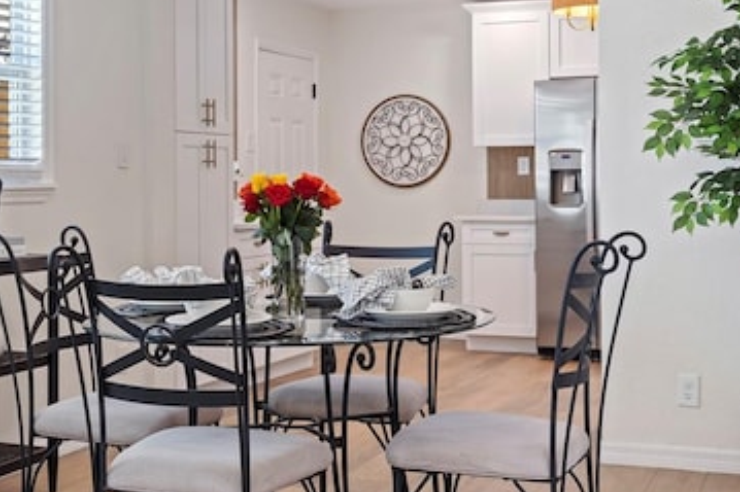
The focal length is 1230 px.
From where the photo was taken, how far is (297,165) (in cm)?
868

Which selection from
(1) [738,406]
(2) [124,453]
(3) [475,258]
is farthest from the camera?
(3) [475,258]

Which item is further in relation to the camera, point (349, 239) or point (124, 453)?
point (349, 239)

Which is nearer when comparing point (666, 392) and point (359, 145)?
point (666, 392)

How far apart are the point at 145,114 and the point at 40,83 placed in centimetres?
72

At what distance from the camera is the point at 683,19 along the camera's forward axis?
483 cm

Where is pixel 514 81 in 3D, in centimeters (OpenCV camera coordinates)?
(96, -110, 824)

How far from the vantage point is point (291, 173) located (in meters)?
8.69

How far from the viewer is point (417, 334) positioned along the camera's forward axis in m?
3.04

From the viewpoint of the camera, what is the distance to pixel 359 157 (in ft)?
29.7

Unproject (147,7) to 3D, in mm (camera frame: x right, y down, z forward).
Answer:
(-994, -1069, 5407)

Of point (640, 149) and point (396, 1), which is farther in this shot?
point (396, 1)

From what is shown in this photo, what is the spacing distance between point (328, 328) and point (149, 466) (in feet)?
1.90

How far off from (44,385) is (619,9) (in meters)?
2.73

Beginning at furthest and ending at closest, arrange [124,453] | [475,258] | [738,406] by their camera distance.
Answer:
[475,258] → [738,406] → [124,453]

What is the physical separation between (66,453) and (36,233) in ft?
2.99

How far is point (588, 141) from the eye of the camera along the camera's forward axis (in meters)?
7.83

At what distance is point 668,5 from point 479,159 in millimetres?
3893

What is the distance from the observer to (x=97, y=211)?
16.8ft

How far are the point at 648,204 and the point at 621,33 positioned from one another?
2.23ft

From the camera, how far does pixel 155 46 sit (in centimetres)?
541

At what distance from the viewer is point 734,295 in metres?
4.84

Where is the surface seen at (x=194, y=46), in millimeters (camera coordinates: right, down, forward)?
(-823, -941, 5717)
